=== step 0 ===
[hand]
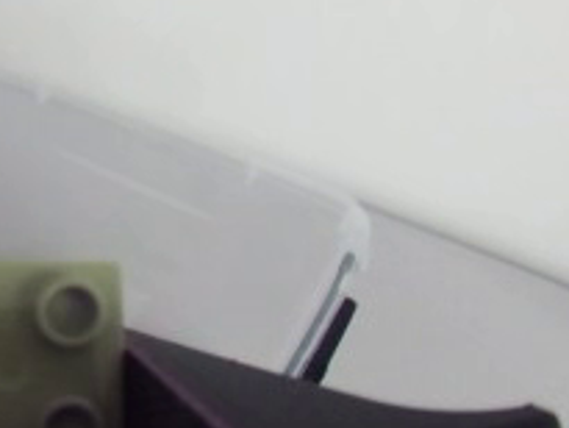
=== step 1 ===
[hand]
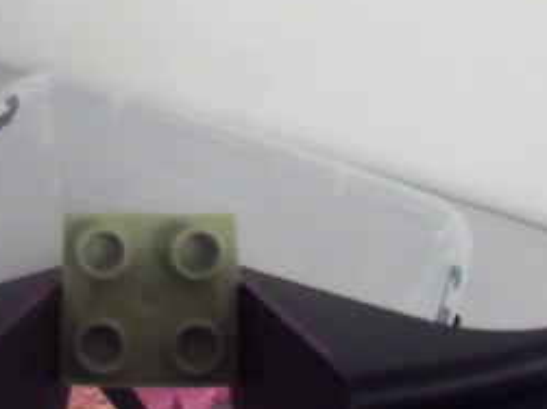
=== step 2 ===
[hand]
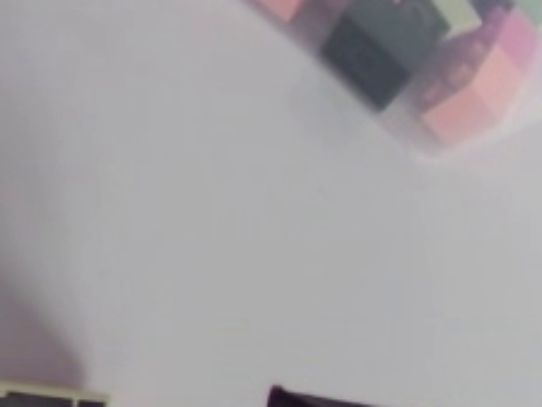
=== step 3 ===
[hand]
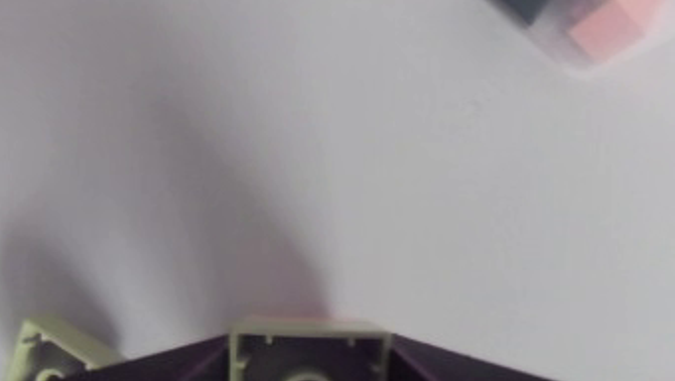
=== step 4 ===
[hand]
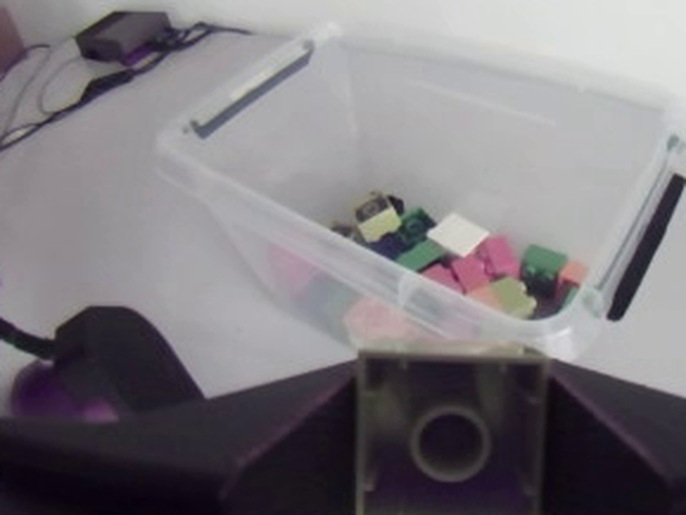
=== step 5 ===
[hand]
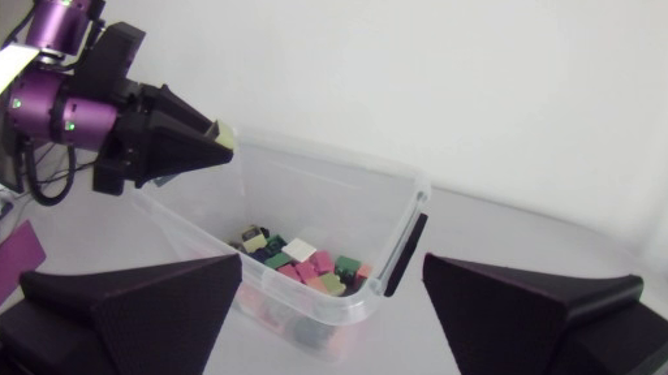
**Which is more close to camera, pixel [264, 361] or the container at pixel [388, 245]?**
the container at pixel [388, 245]

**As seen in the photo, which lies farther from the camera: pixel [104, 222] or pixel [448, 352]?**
pixel [104, 222]

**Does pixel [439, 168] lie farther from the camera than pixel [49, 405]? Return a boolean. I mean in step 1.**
true

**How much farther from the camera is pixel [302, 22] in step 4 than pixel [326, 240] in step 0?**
0.453 m

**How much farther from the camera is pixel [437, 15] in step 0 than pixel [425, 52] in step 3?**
0.365 m

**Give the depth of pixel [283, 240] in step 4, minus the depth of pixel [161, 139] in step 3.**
0.125 m

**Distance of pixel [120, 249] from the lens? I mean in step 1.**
around 0.083 m

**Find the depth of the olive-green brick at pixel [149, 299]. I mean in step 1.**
around 0.084 m

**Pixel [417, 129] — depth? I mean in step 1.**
around 0.501 m

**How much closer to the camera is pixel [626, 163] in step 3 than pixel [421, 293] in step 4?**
0.061 m

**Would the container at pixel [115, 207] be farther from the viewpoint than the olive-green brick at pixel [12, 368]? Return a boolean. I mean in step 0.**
true

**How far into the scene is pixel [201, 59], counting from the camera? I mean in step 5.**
around 0.675 m

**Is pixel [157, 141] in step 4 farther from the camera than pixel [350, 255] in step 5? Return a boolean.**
false

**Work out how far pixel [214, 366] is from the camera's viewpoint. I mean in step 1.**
around 0.084 m

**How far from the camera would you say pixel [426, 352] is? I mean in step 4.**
around 0.084 m

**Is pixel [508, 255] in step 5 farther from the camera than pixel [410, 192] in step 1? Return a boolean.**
true

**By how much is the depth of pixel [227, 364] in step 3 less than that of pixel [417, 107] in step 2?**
0.111 m

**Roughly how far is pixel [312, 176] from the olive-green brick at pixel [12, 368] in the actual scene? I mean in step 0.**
around 0.574 m

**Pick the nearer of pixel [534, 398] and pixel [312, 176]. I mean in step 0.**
pixel [534, 398]

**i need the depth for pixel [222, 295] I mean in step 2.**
around 0.164 m

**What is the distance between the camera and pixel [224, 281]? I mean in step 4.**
around 0.486 m

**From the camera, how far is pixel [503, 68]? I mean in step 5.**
around 0.418 m

